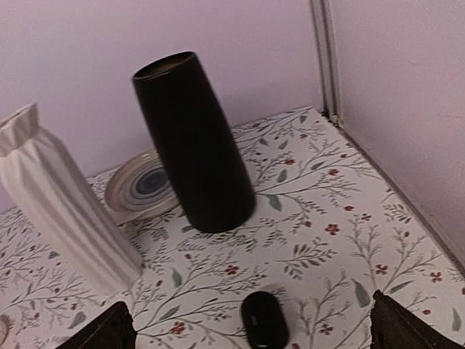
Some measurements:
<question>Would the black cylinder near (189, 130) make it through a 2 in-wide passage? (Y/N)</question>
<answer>N</answer>
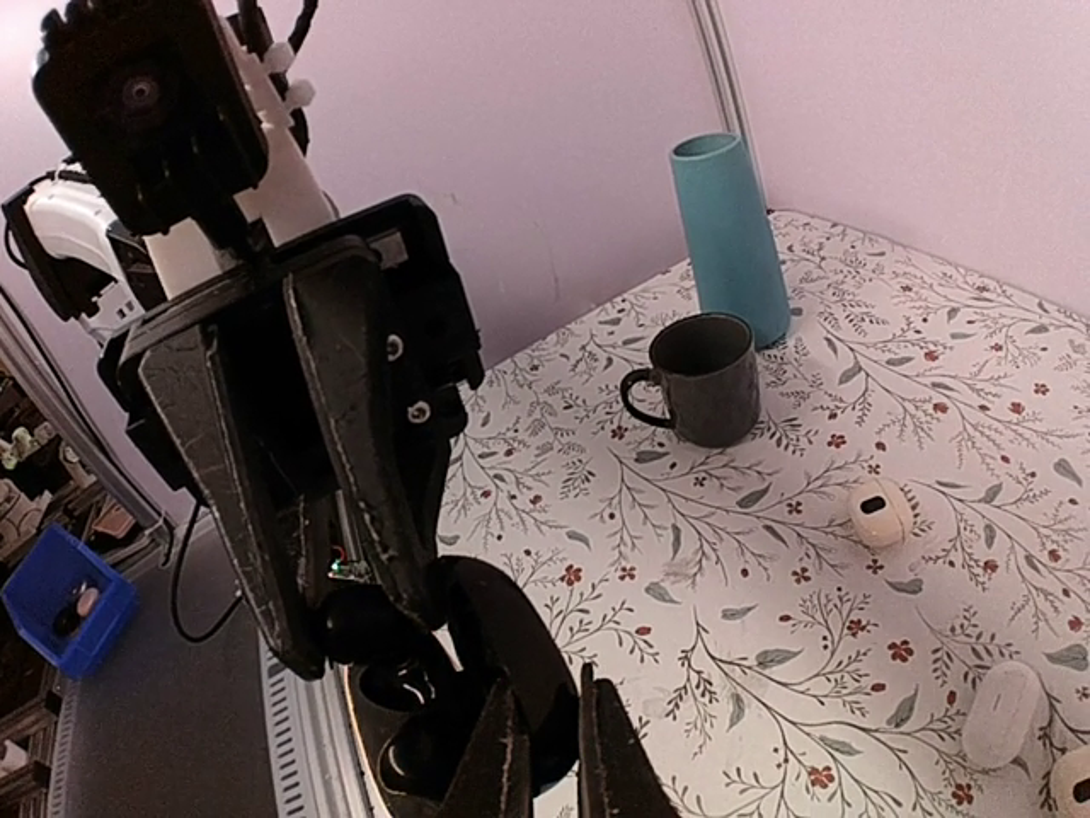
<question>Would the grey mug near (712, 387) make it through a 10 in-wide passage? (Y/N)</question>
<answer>Y</answer>
